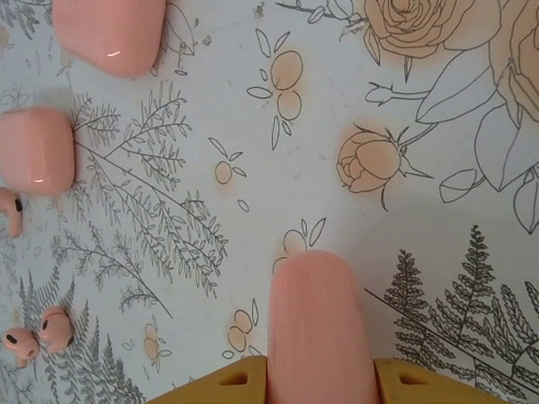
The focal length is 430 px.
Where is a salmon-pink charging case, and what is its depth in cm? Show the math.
Location: (34, 137)
Edges: (35, 107), (35, 194)
Size in the image = 194 - 107 = 87 px
Real size ≈ 4.2 cm
Depth = focal length × real size / size in the image = 430 × 4.2 / 87 = 20.8 cm
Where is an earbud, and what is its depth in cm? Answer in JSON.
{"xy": [2, 200], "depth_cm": 26.8}
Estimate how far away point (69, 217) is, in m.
0.230
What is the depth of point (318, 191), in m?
0.124
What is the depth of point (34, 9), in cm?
23.1
